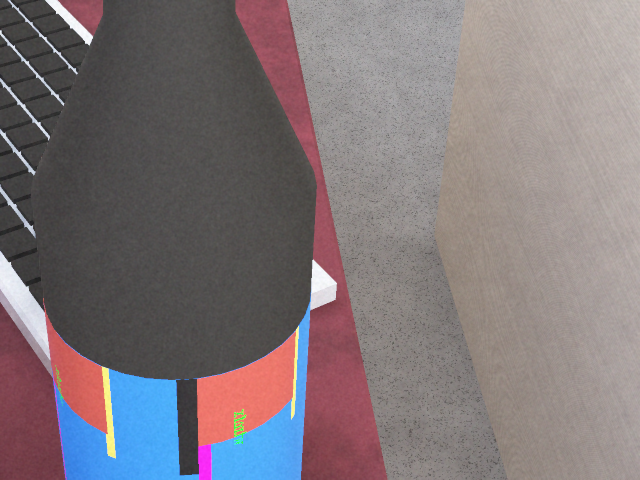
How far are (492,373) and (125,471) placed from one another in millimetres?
1164

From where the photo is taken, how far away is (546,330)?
127.7cm

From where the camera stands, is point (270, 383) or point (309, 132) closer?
point (270, 383)

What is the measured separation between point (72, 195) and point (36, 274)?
0.847 feet

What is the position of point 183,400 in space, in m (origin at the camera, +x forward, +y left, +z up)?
(0.342, 0.036, -0.043)

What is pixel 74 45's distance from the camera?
2.348 ft

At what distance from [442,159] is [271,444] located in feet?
5.155

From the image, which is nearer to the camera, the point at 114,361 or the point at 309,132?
the point at 114,361

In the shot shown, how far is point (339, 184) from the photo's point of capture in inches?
73.22

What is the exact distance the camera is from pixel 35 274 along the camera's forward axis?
0.565m

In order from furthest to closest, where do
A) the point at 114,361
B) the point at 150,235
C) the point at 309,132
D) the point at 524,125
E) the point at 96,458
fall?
the point at 524,125, the point at 309,132, the point at 96,458, the point at 114,361, the point at 150,235

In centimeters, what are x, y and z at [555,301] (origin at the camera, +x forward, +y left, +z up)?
(124.4, -22.9, -6.0)

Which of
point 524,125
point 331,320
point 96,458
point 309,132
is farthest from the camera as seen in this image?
point 524,125

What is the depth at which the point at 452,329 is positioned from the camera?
163.5 cm

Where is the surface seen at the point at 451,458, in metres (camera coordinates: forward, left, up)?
(1.468, -0.151, -0.251)

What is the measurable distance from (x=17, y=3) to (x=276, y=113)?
466mm

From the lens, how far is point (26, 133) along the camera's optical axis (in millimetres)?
647

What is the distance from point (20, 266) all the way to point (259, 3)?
0.291 meters

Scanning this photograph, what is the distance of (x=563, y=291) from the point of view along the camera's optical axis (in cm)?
121.8

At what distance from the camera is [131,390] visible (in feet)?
1.117

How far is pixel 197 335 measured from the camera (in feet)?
1.074

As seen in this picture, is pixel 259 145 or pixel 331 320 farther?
pixel 331 320

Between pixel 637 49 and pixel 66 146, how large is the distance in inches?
30.17
